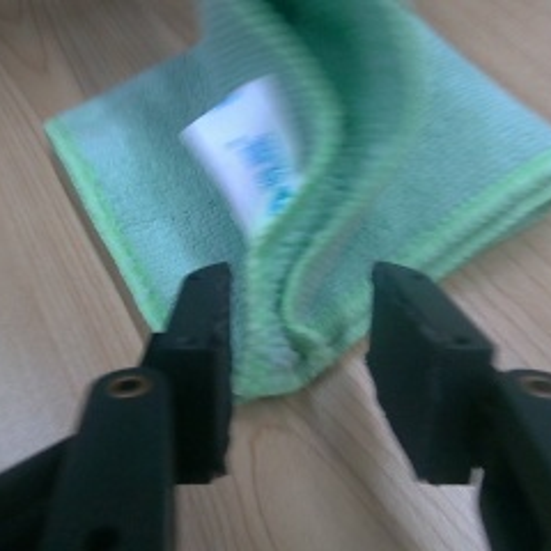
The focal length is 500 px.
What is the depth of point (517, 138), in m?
0.149
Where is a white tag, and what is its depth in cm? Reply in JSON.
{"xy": [216, 136], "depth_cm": 12.8}
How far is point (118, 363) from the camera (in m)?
0.145
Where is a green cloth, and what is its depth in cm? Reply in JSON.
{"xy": [437, 166], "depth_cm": 15.1}
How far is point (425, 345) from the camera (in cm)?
7.5
